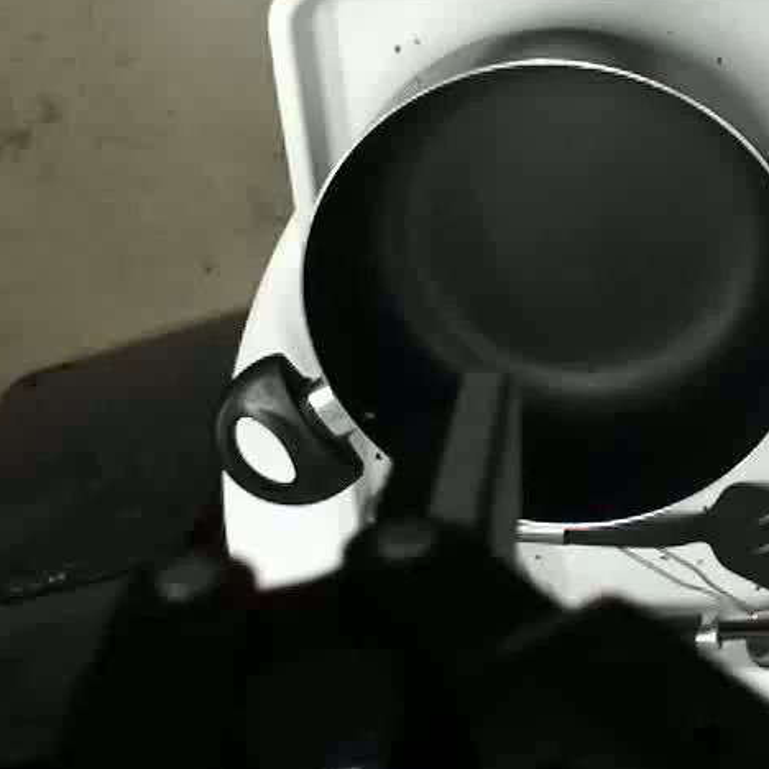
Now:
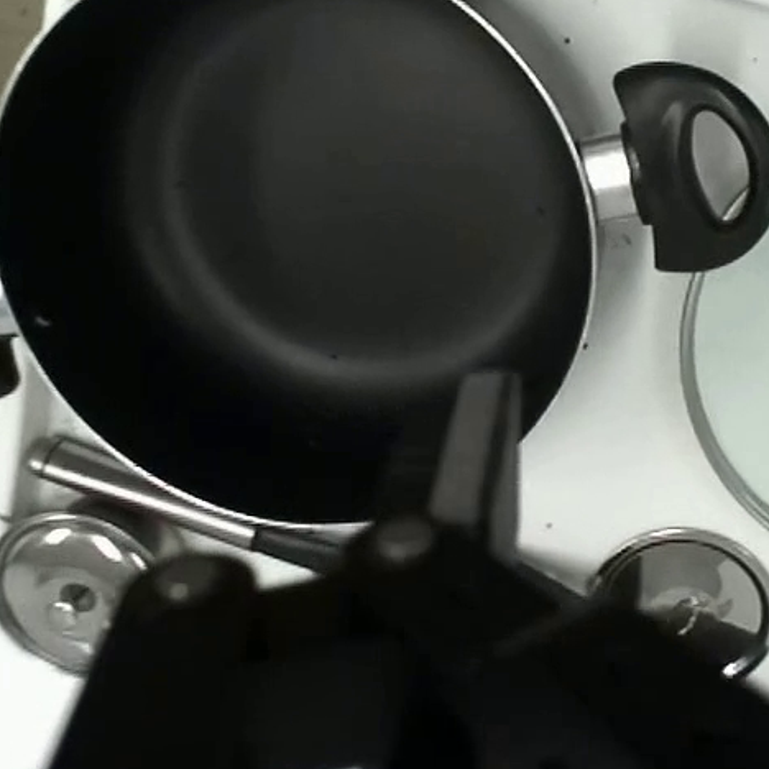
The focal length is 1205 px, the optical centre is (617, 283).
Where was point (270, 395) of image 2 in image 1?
[548, 416]
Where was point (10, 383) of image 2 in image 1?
[357, 469]
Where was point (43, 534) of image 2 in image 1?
hidden
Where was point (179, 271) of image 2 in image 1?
[448, 338]
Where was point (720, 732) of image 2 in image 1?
on the gripper
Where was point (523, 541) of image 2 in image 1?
out of view
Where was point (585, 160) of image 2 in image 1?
out of view
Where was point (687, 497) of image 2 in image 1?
out of view
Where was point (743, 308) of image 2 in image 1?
out of view
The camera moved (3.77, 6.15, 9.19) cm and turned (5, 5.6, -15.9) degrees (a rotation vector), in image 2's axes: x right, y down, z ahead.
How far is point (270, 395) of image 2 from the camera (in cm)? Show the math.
Match in image 1: (548, 416)
Lens distortion: small
Without the rotation = (548, 416) rotated by (-5, -5.6, 15.9) degrees = (379, 483)
Parallax in x = 379 - 270 = 109 px
Pixels from centre = 379 - 617 = -238 px
Depth = (focal length × move right - pixels from centre × move ahead) / parallax = (1205 × 3.77 - (-238) × 9.19) / 109 = (4542.85 - (-2187.22)) / 109 = 6730.07 / 109 = 61.7 cm
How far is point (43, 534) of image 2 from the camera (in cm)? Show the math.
Match in image 1: hidden, so can't triangulate
Estimated depth ≈ 66.1 cm
